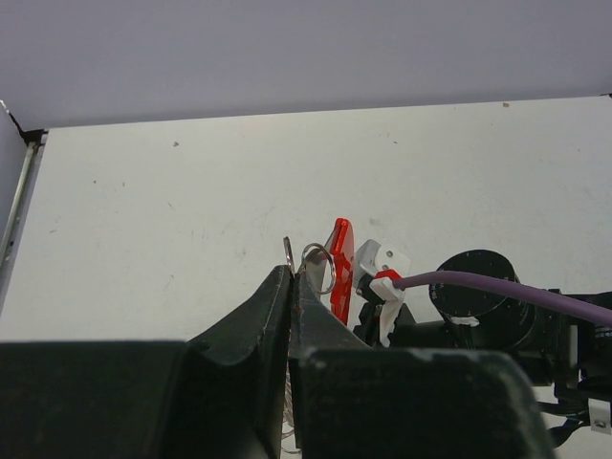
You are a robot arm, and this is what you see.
1. Checking: how far is the surface at <16, 231> from my camera right now?
0.509 m.
2. For the surface at <407, 441> and the surface at <265, 250>, whose distance to the camera is larger?
The surface at <265, 250>.
3. From this vantage point, how far off is the surface at <199, 243>?
0.507 m.
4. The surface at <155, 335> nearer to the lens than the surface at <609, 120>?
Yep.
5. Determine whether the surface at <160, 335> is positioned at a distance of less than 0.56 m from the camera.
Yep.
6. What is the direct line distance between the surface at <199, 243> and the surface at <609, 120>?
0.830 m.
